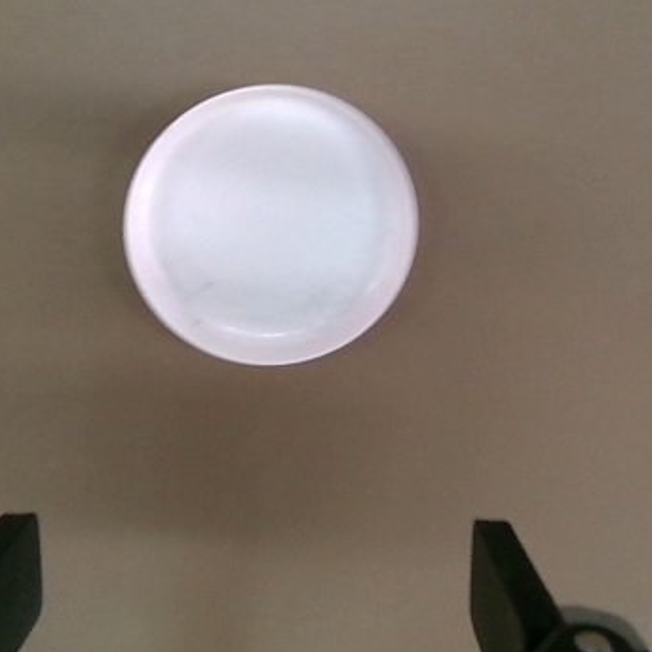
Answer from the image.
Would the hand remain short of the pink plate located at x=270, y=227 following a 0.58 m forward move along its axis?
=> no
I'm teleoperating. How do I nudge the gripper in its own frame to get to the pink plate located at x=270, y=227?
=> left: 0.012 m, up: 0.050 m, forward: 0.328 m
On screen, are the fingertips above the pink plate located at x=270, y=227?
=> no
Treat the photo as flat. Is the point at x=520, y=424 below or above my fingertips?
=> above
